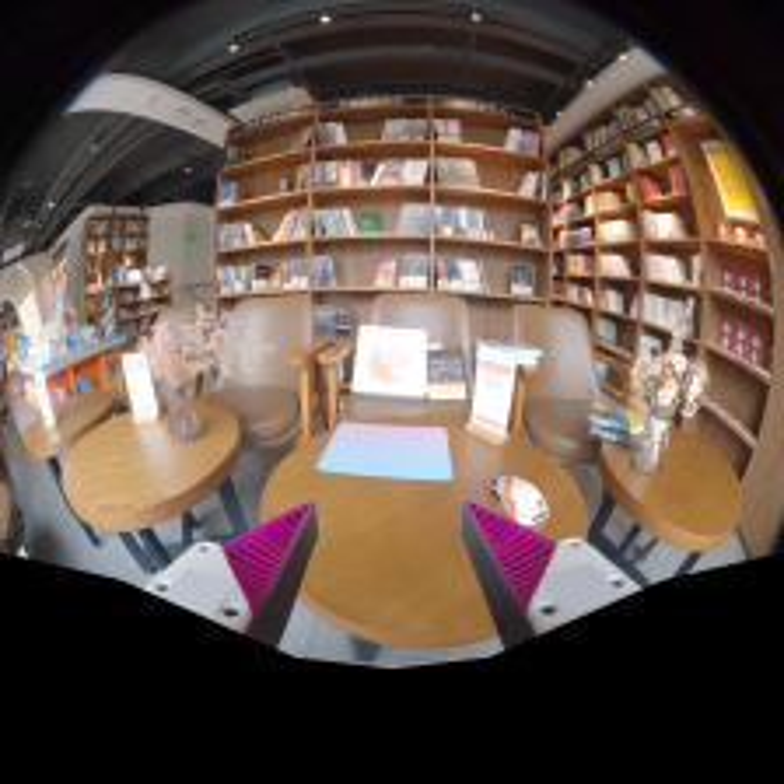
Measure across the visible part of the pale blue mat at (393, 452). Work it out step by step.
Real size ≈ 26.0 cm
Opposite edges: (328, 448), (450, 456)
Size in pixels = √((450 - 328)² + (456 - 448)²) = 122 px
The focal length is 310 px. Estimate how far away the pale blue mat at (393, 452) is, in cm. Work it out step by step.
Depth = focal length · real size / size in pixels = 310 · 26.0 / 122 = 66.1 cm
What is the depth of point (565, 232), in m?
3.076
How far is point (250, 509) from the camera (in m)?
1.126
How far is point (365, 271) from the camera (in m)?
2.258
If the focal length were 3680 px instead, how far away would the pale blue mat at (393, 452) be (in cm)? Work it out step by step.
Depth = focal length · real size / size in pixels = 3680 · 26.0 / 122 = 784.3 cm
